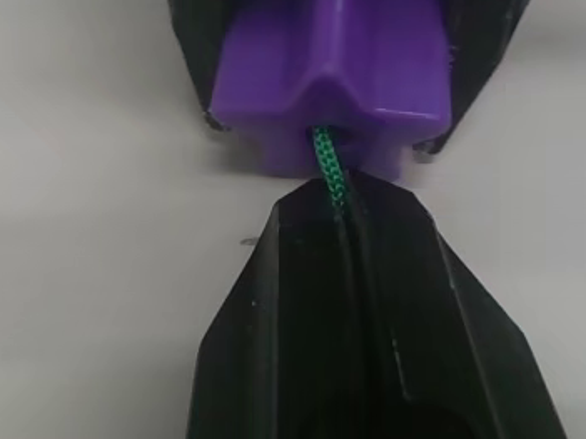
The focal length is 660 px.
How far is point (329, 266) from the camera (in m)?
0.07
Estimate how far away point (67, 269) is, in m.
0.10
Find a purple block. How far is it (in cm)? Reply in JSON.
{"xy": [329, 55], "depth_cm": 8.2}
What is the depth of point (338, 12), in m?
0.09
